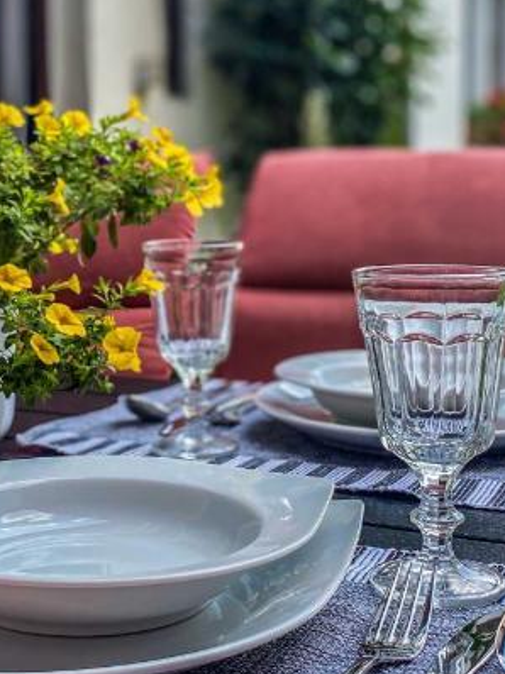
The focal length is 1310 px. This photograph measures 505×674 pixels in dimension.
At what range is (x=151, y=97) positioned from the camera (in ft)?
11.3

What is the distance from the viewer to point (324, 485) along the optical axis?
0.66m

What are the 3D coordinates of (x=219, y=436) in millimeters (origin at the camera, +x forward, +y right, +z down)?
(1047, -27, 78)

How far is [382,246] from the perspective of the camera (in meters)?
1.89

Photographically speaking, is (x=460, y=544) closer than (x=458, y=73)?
Yes

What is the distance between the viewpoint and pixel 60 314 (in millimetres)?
783

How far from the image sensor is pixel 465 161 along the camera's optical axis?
1.91 metres

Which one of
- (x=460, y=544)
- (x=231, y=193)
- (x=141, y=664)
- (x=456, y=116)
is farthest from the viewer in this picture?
(x=456, y=116)

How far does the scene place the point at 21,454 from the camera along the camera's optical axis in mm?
966

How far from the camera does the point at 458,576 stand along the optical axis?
26.5 inches

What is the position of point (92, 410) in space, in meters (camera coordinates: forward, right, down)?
(1.16, -0.14, 0.06)

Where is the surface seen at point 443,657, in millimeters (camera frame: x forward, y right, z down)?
(566, 78, 132)

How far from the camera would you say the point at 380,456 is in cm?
99

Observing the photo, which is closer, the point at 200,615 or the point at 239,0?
the point at 200,615

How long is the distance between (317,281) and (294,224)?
0.10m

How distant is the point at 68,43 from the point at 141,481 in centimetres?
268

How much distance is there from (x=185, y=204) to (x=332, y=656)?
1.39 feet

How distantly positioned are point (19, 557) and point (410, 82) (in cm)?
368

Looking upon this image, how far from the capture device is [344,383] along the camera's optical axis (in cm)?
111

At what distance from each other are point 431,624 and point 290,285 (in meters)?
1.37

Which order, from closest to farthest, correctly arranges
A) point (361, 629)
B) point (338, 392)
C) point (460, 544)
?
point (361, 629), point (460, 544), point (338, 392)

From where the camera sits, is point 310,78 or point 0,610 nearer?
point 0,610

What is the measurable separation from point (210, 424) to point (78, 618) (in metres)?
0.54
